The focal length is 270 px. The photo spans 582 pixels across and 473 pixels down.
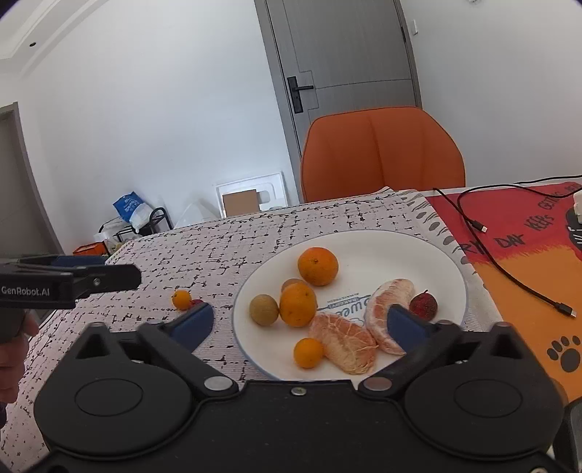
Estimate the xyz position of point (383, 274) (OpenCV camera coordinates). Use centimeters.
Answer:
(9.0, 3.6, 27.6)

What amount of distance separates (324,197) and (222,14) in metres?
1.534

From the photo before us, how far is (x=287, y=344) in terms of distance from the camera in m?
0.224

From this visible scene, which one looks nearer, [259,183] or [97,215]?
[259,183]

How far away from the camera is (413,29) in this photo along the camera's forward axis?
1.131 meters

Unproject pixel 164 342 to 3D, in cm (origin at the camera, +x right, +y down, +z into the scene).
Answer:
(-4.1, 3.1, 7.2)

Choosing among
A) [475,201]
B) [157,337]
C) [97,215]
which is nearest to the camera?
[157,337]

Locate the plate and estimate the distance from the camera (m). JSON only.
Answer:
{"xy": [382, 250], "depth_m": 0.290}

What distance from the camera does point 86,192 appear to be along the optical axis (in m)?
1.847

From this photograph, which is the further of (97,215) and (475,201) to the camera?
(97,215)

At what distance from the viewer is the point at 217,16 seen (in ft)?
4.059

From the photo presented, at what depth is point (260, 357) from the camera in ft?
0.613

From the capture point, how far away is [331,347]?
0.201 metres

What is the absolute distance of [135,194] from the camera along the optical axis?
72.63 inches

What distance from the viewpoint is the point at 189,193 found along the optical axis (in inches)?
72.09

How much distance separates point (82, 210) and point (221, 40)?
1.923 metres

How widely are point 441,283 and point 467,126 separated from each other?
1.135 meters

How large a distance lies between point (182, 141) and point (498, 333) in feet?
6.375
